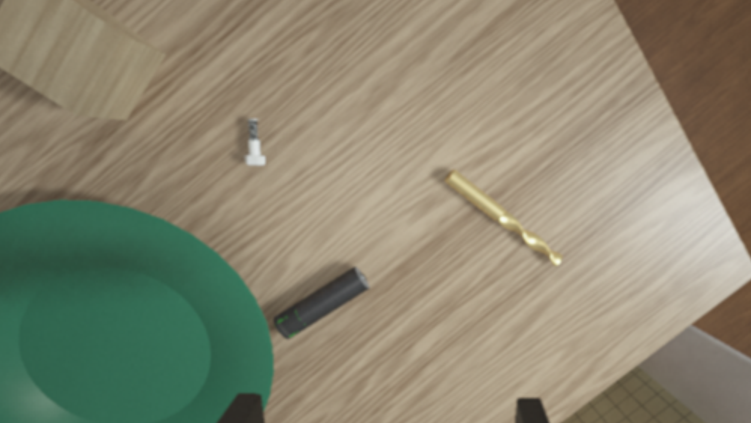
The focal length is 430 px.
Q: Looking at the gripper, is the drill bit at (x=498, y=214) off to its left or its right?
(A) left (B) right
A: (B)
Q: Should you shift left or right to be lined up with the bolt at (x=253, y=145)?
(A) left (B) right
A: (A)
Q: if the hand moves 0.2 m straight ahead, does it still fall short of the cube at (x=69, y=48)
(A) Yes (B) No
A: (B)
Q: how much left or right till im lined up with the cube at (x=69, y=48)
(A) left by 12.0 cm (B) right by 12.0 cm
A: (A)
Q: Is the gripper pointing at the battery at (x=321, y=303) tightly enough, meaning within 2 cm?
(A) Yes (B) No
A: (B)
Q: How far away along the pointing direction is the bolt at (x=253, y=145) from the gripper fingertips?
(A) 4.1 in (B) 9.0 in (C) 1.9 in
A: (A)
